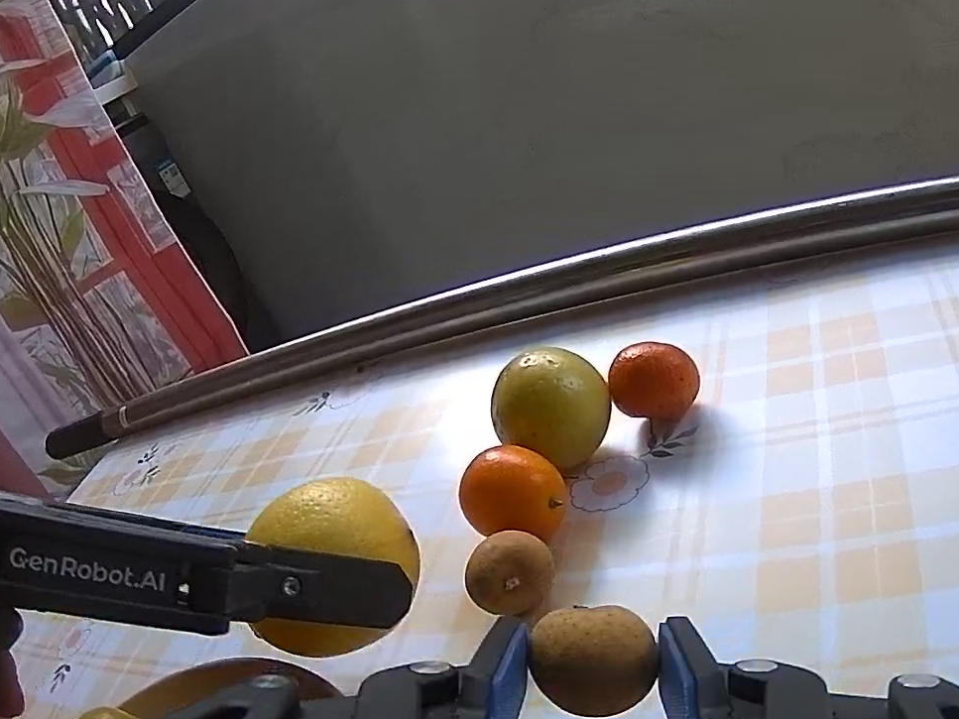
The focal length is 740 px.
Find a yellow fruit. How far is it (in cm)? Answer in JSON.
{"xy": [550, 395], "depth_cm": 27.0}
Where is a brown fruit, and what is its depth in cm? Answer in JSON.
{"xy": [594, 659], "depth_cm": 12.8}
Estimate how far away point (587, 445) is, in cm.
27.7
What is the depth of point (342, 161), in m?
1.432
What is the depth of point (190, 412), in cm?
53.3
